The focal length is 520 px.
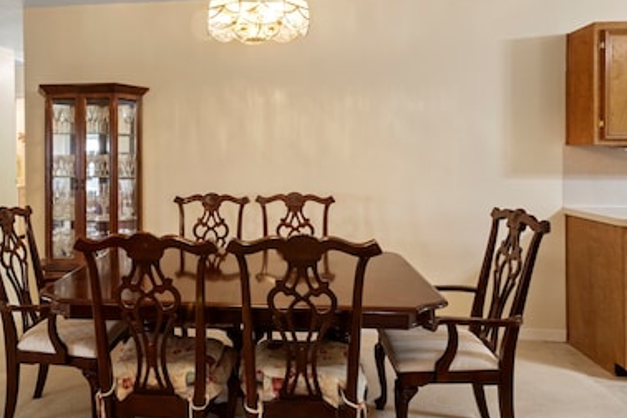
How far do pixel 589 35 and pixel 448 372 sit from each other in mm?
2388

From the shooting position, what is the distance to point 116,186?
3.54m

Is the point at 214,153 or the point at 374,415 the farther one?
the point at 214,153

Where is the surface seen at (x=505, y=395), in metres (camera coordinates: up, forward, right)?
(-0.76, 2.36, 0.77)

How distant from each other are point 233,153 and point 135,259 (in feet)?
7.09

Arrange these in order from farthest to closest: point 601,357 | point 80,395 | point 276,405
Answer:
1. point 601,357
2. point 80,395
3. point 276,405

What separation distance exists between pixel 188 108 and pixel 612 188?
2985 millimetres

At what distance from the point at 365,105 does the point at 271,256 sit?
155 cm

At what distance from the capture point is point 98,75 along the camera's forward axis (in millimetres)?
3673

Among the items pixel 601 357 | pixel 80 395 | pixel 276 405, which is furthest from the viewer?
pixel 601 357

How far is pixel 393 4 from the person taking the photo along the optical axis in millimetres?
3664

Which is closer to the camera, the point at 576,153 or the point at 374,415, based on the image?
the point at 374,415

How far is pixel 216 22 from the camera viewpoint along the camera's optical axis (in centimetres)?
211

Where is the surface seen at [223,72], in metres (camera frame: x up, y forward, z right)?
(1.01, 3.69, -0.67)

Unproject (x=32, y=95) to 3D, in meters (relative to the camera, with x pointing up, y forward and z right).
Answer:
(0.86, 3.65, -2.15)

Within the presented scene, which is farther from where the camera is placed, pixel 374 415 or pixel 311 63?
pixel 311 63

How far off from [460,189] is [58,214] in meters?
2.84

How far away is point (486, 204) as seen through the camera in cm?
384

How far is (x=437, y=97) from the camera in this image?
12.3 feet

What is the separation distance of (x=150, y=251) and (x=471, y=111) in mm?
2783

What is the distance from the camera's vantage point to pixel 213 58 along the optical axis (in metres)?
3.67

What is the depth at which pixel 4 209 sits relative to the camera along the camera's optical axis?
8.06 ft

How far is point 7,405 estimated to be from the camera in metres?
2.36
